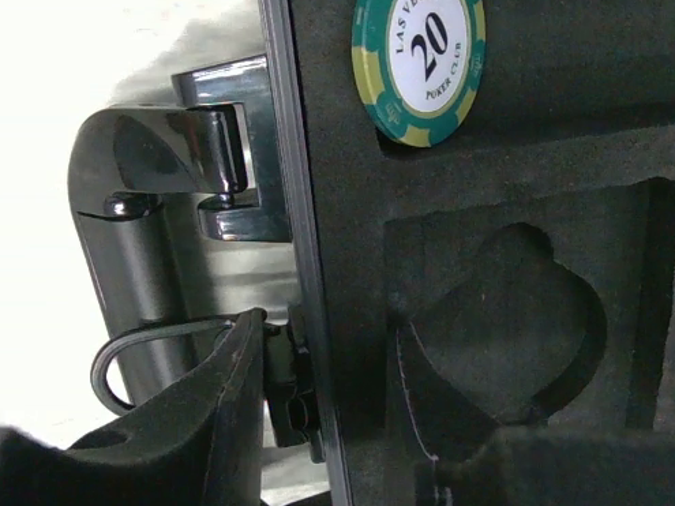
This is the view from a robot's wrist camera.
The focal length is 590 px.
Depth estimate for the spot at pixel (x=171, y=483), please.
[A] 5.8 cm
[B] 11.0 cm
A
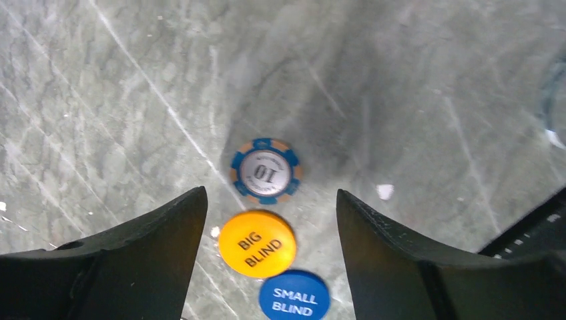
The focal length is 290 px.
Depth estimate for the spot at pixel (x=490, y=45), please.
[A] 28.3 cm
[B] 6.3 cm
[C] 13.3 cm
C
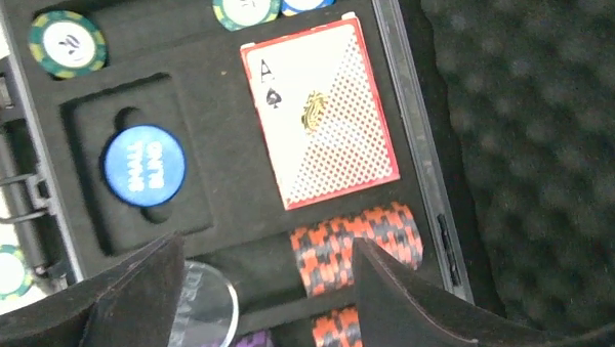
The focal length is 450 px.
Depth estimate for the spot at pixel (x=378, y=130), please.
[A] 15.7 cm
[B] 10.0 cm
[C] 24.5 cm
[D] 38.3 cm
C
